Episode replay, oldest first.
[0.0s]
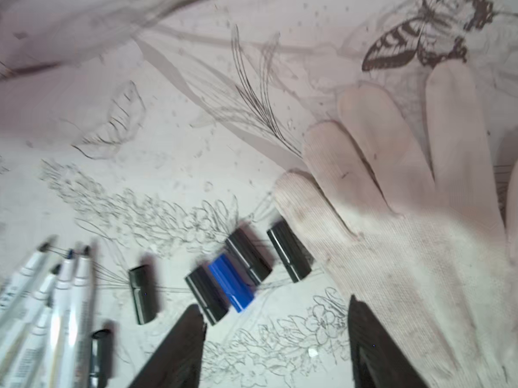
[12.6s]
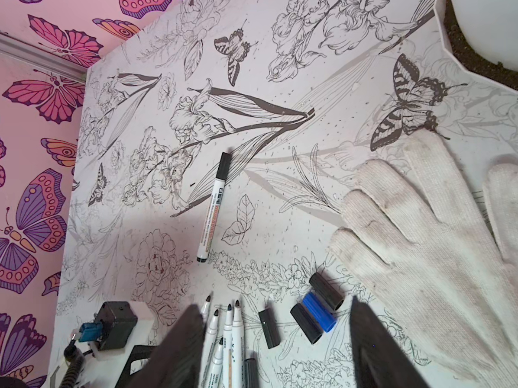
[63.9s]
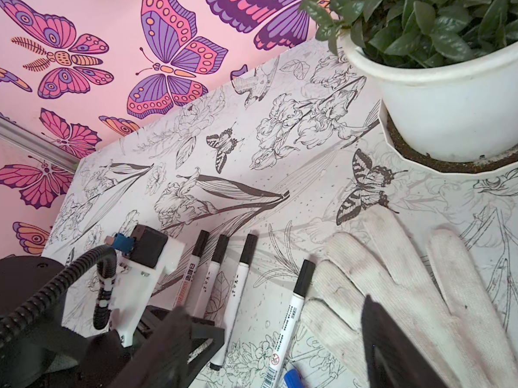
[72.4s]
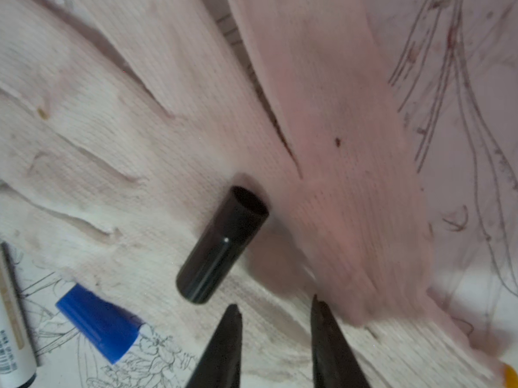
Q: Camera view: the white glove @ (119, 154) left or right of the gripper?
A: Left.
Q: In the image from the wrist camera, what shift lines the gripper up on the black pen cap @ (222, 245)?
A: Left 0.6 inches / up 1.1 inches.
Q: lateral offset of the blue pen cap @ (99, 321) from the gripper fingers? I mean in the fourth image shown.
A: Left 2.9 inches.
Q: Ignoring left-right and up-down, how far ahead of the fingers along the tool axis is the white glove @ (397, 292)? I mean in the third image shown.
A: 4.7 inches.
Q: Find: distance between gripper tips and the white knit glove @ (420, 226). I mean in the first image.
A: 4.5 inches.
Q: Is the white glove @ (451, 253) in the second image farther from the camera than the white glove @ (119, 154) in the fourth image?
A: Yes.
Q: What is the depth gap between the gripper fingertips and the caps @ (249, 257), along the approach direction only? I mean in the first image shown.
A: 3.0 inches.
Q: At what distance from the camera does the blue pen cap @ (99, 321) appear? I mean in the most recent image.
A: 4.8 inches.
